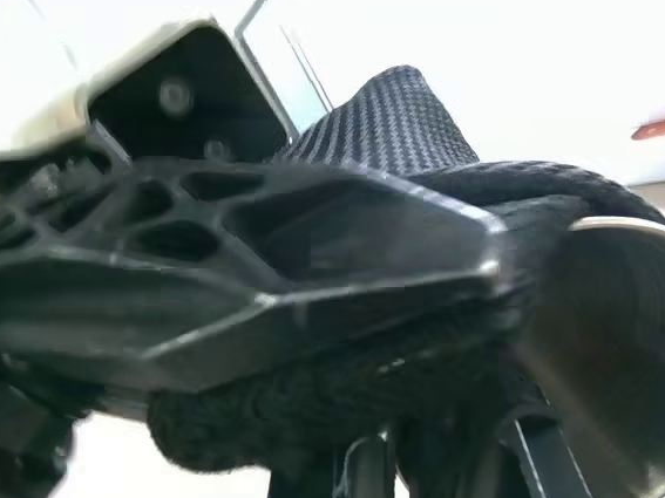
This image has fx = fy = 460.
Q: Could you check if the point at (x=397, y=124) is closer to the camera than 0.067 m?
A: no
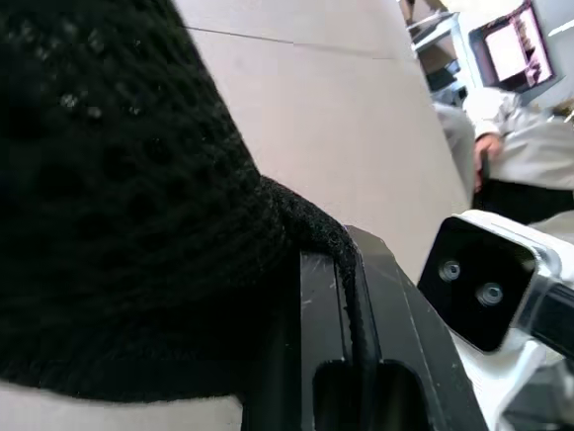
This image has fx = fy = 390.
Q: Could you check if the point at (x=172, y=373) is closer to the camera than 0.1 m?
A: yes
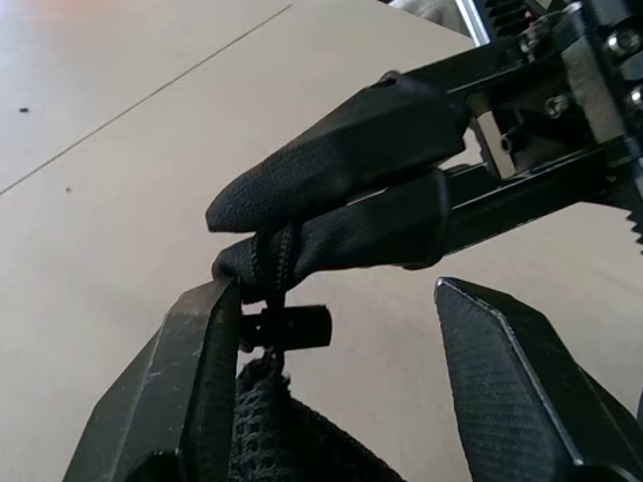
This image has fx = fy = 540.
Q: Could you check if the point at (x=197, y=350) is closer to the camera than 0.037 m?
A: no
